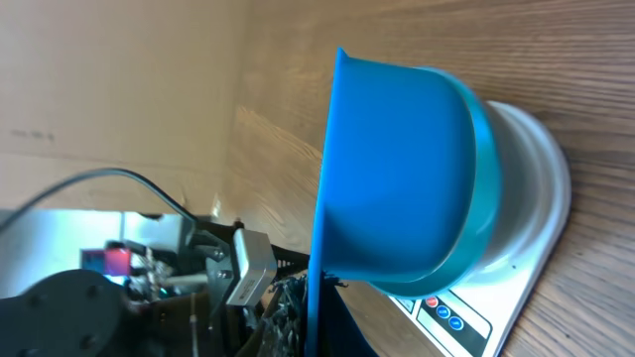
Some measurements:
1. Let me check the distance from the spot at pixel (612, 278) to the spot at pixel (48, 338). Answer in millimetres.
About 335 millimetres
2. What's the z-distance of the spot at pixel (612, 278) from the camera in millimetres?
About 207 millimetres
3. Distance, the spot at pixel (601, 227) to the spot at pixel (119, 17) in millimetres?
About 969 millimetres
